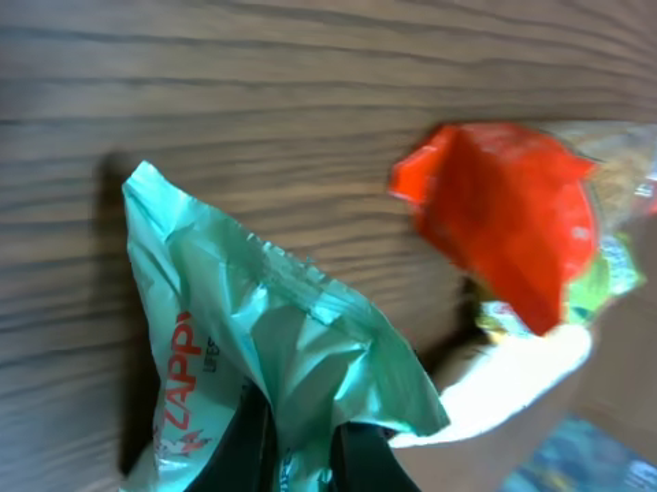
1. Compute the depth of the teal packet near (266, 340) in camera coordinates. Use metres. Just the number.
0.087
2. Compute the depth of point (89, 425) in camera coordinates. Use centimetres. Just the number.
12.5
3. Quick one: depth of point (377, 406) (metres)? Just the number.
0.081
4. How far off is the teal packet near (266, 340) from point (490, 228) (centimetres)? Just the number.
11.4
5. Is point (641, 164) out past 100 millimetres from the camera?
yes
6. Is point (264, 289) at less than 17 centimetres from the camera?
yes
